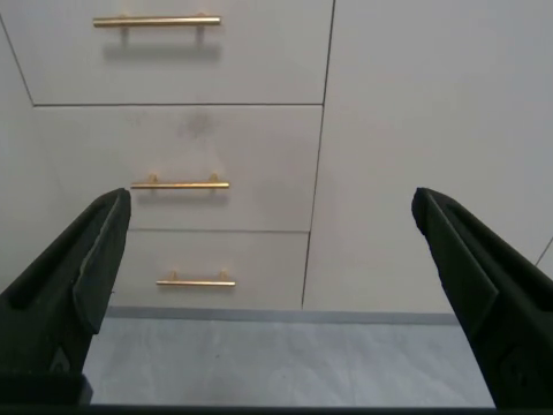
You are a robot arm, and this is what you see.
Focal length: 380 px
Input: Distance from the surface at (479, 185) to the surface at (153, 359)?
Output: about 66.6 centimetres
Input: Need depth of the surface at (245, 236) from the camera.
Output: about 62.9 centimetres
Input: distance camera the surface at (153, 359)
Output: about 74.7 centimetres
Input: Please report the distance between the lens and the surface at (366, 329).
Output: about 83.2 centimetres
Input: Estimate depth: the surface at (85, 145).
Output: about 52.0 centimetres
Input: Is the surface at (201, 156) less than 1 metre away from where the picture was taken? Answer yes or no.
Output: yes
